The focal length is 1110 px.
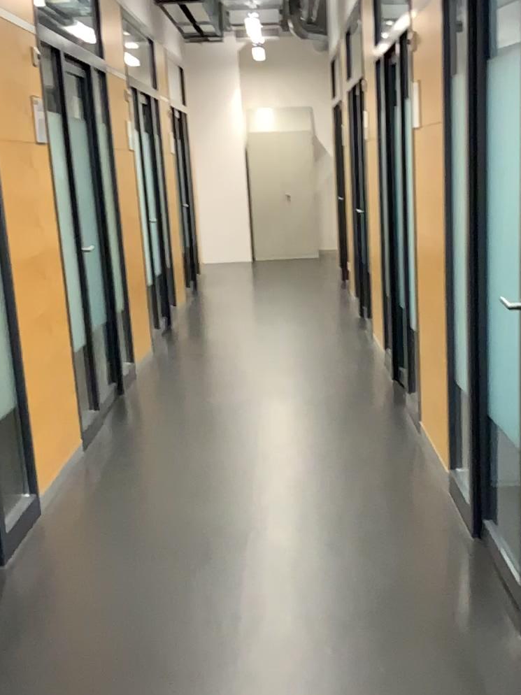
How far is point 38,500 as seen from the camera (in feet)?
16.1

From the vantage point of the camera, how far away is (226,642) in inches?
135

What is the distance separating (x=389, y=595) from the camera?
3.73 meters

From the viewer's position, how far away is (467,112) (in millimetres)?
4004

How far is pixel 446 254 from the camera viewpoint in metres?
4.51

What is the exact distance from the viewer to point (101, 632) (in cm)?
358

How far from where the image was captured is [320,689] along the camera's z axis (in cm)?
308

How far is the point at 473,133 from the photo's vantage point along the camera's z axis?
392cm
